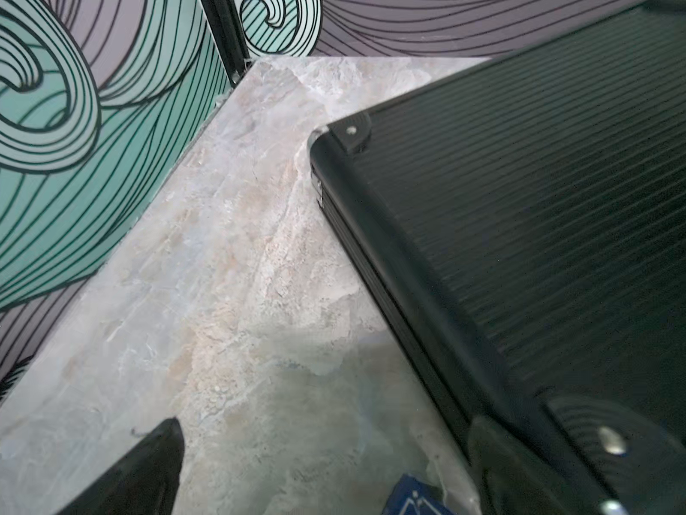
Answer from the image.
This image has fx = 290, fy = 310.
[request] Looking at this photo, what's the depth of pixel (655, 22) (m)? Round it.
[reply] Approximately 0.21 m
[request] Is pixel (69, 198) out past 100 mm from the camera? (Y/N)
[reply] Y
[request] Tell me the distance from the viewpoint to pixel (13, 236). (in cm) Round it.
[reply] Approximately 20 cm
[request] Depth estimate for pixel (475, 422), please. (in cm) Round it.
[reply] Approximately 9 cm
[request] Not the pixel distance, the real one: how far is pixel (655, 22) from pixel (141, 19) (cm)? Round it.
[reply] Approximately 42 cm
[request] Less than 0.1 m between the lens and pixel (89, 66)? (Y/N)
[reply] N
